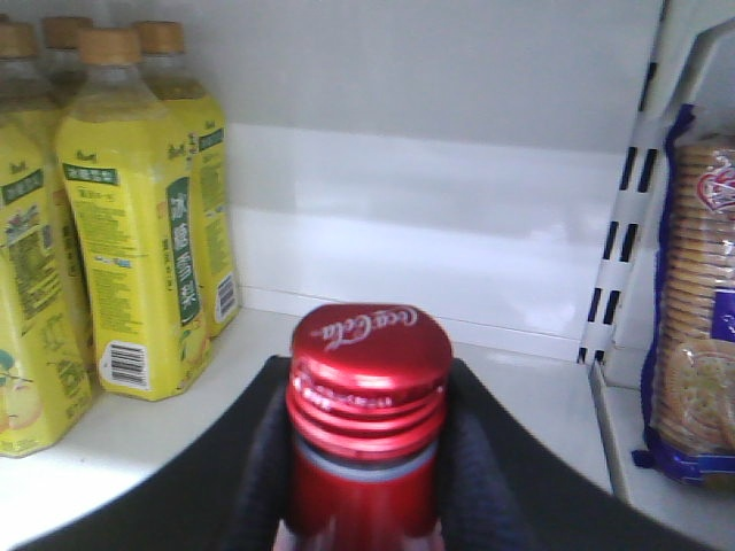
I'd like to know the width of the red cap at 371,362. Best guess: 2.5 cm.
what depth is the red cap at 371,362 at Estimated at 8.7 cm.
